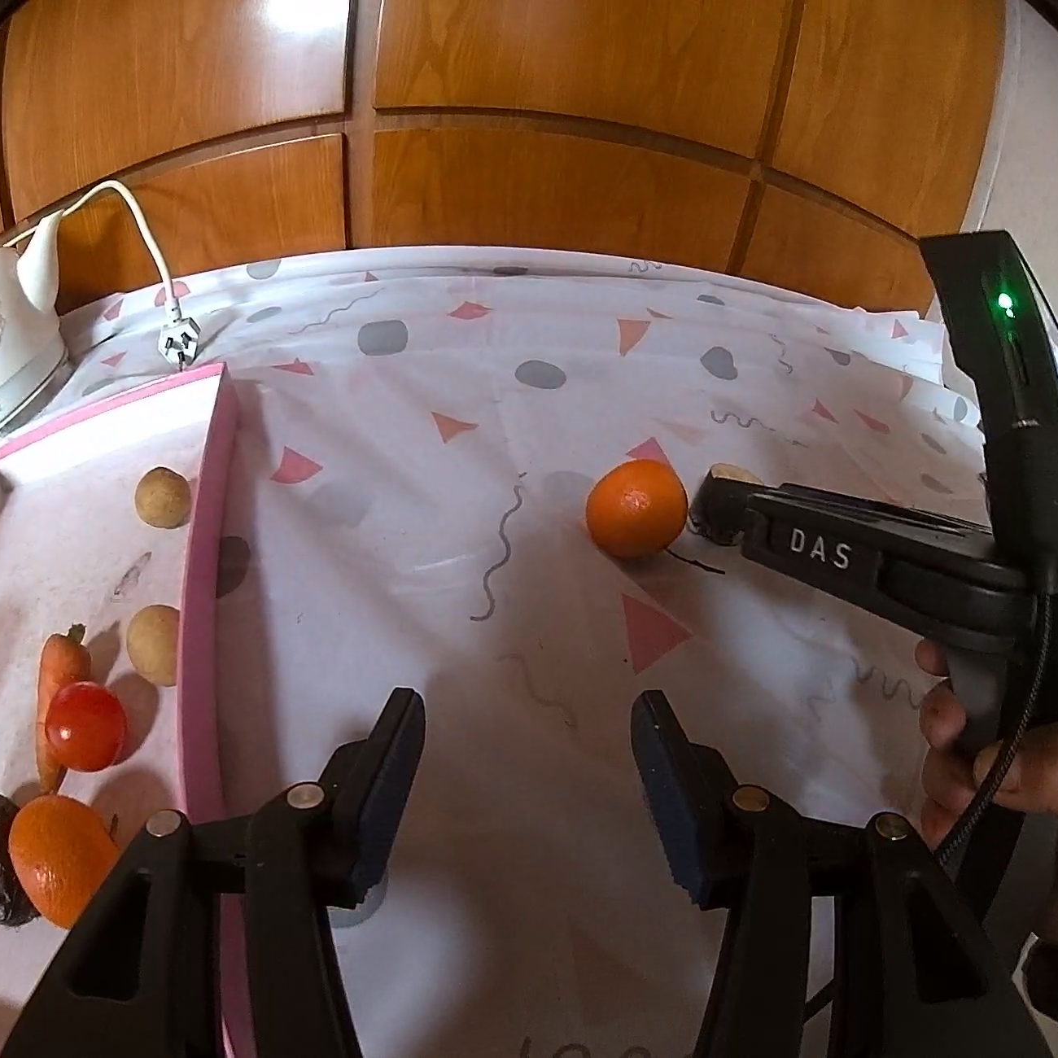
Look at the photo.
Query: What's the grasp width for the unsorted orange at x=636, y=512 in centimeters? Round it. Just the number.
Result: 4
